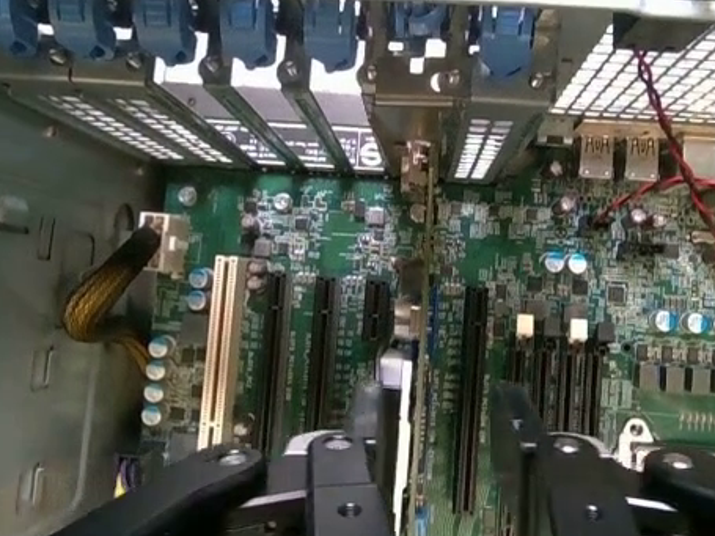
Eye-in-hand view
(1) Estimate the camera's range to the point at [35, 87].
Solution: 16.6 cm
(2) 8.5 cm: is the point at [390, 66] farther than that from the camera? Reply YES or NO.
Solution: YES
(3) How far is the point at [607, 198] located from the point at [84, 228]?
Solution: 20.4 cm
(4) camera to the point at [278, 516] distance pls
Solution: 9.9 cm
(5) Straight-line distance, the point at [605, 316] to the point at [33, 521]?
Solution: 22.1 cm
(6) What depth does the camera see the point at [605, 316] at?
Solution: 24.9 cm
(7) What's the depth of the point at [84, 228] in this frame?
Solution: 22.5 cm
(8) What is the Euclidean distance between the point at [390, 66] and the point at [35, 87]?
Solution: 9.5 cm
